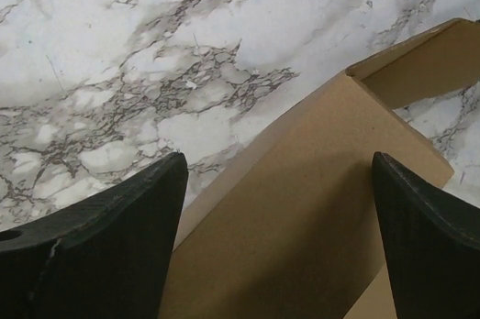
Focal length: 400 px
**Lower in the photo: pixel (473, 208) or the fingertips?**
Pixel (473, 208)

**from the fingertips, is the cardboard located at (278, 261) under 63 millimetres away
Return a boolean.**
True

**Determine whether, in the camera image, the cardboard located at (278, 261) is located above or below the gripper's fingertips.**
Below

